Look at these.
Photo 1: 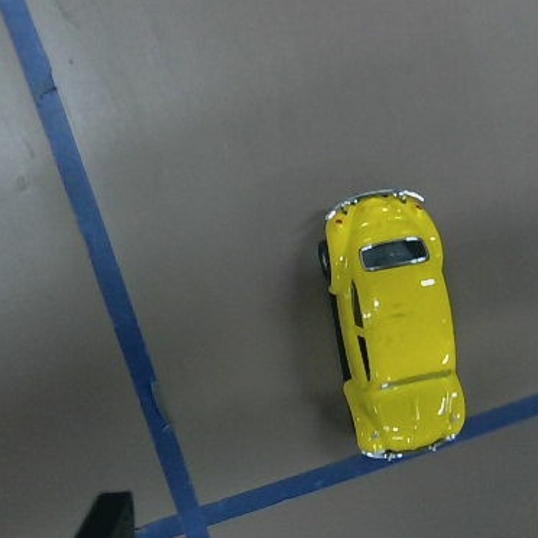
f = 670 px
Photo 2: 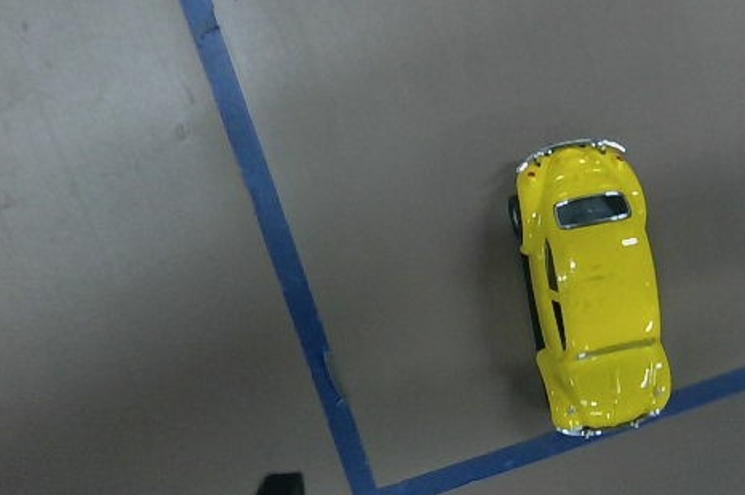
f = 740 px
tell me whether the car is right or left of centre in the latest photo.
right
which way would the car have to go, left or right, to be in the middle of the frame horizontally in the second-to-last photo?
left
